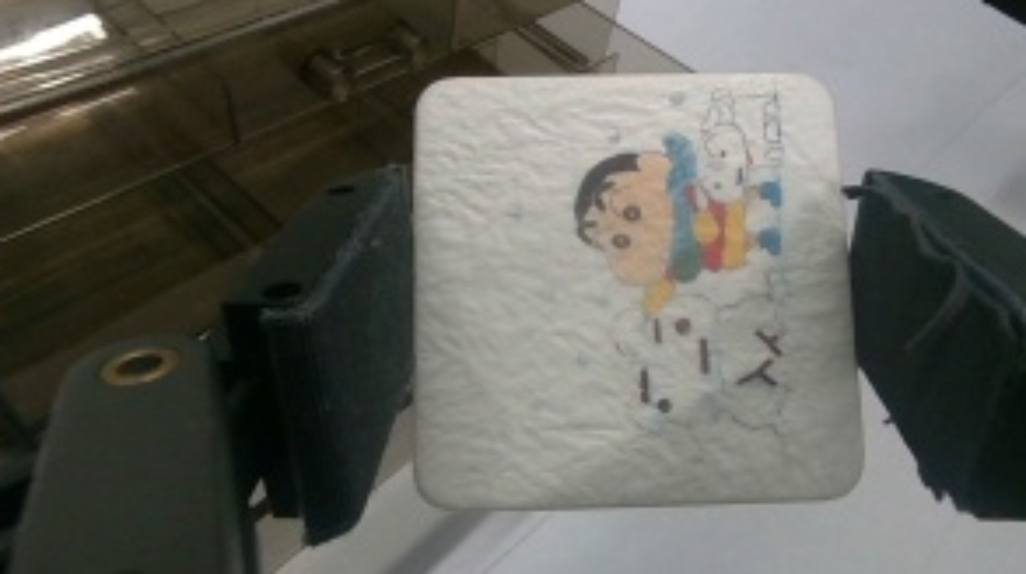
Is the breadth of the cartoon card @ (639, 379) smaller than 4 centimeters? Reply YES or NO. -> NO
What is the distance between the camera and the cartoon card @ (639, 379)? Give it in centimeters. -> approximately 10.5 centimeters
